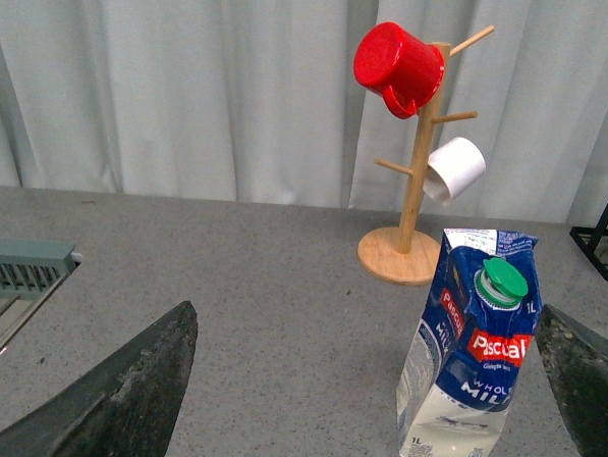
the mug side relative to gripper (left/right): right
the mug approach-axis distance ahead of gripper: 346 mm
